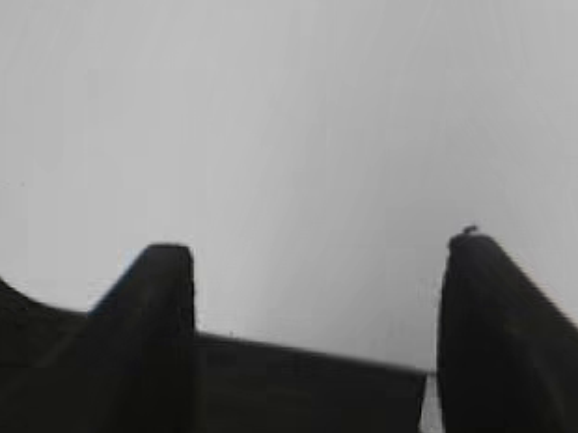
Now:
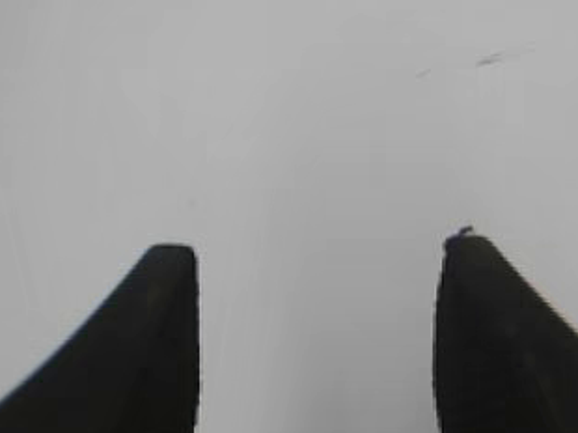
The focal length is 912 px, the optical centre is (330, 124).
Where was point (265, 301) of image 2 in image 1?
[352, 154]
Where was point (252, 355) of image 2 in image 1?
[330, 205]
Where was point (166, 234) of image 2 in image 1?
[265, 64]
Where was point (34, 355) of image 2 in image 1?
[119, 158]
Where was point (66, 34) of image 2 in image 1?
out of view
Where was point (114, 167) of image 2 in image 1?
out of view
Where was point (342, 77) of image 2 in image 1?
out of view
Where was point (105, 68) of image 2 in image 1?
out of view
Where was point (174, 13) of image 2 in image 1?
out of view
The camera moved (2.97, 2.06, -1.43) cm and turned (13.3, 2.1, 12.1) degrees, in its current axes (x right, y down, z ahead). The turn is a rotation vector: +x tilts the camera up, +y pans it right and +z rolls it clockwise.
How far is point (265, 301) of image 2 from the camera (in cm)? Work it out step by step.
Same point in image 1: (352, 154)
Lens distortion: small
Without the rotation = (352, 154) rotated by (-13.3, -2.1, -12.1) degrees = (348, 368)
Parallax in x = 348 - 265 = 83 px
Pixels from centre = 348 - 330 = 18 px
Depth = (focal length × move right - pixels from centre × move ahead) / parallax = (912 × 2.97 - 18 × (-1.43)) / 83 = (2708.64 - (-25.74)) / 83 = 2734.38 / 83 = 32.9 cm
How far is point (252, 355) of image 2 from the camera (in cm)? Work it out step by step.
Same point in image 1: (330, 205)
Lens distortion: small
Without the rotation = (330, 205) rotated by (-13.3, -2.1, -12.1) degrees = (337, 427)
Parallax in x = 337 - 252 = 85 px
Pixels from centre = 337 - 330 = 7 px
Depth = (focal length × move right - pixels from centre × move ahead) / parallax = (912 × 2.97 - 7 × (-1.43)) / 85 = (2708.64 - (-10.01)) / 85 = 2718.65 / 85 = 32.0 cm
